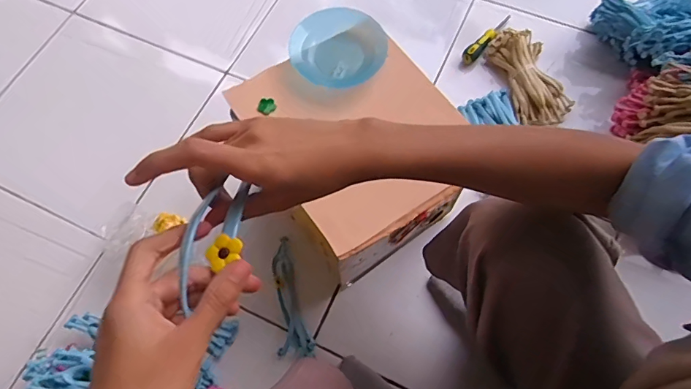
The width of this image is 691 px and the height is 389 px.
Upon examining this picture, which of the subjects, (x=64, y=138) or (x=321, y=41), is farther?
(x=64, y=138)

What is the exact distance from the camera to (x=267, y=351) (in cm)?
69.3

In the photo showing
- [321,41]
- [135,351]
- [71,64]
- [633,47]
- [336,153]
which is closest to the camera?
[135,351]

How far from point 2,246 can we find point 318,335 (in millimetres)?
579

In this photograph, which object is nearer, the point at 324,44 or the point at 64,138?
the point at 324,44

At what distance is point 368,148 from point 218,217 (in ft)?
0.381

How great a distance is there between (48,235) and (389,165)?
730 millimetres

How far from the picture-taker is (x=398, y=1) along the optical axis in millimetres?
1040

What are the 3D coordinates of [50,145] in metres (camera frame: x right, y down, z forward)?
(-0.558, -0.093, 0.830)

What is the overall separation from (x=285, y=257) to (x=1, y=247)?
0.503 meters

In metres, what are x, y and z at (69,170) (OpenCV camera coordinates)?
(-0.510, -0.044, 0.810)

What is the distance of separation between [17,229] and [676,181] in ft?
3.072

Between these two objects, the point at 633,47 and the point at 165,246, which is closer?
the point at 165,246

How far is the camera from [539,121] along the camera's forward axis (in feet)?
2.632

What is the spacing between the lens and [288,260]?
0.733 meters

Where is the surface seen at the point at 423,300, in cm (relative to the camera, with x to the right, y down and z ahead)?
(12.6, 17.3, 71.3)

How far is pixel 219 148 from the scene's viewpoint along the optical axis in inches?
10.00

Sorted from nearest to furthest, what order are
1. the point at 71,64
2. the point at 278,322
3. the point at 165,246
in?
the point at 165,246, the point at 278,322, the point at 71,64

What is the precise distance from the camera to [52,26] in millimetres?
951

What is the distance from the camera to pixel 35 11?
0.965 meters

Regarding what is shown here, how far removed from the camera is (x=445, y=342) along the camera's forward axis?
686mm

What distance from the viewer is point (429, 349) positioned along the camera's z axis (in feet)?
2.254

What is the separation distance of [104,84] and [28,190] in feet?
0.793
